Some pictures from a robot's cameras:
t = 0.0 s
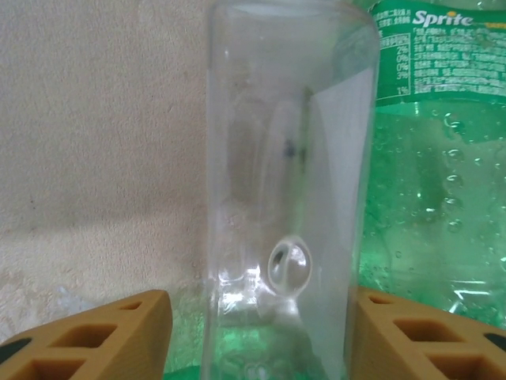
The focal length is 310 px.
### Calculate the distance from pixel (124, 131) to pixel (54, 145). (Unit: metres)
around 0.03 m

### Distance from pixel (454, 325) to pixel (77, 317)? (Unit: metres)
around 0.09 m

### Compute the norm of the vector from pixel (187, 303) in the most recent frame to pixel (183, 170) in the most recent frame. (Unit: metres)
around 0.06 m

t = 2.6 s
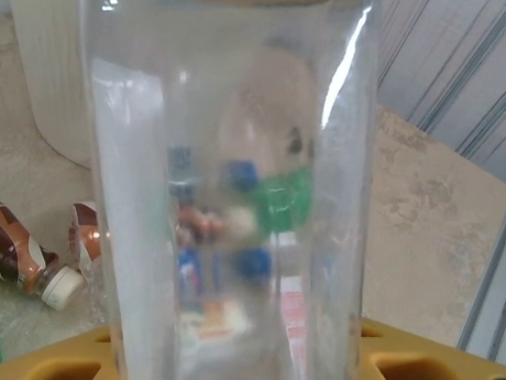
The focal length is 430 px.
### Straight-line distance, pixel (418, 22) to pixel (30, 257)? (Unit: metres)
around 0.64 m

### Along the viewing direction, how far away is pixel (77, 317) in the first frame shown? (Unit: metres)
around 0.07 m

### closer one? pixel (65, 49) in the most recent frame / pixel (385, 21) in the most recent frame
pixel (65, 49) in the most recent frame

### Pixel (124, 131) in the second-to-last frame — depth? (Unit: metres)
around 0.12 m

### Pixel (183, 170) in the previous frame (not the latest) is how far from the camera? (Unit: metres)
around 0.13 m

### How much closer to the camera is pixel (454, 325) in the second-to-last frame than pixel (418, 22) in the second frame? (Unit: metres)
0.61 m

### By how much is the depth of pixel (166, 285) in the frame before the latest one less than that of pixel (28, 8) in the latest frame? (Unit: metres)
0.20 m

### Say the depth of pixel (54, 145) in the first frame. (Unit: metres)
around 0.12 m

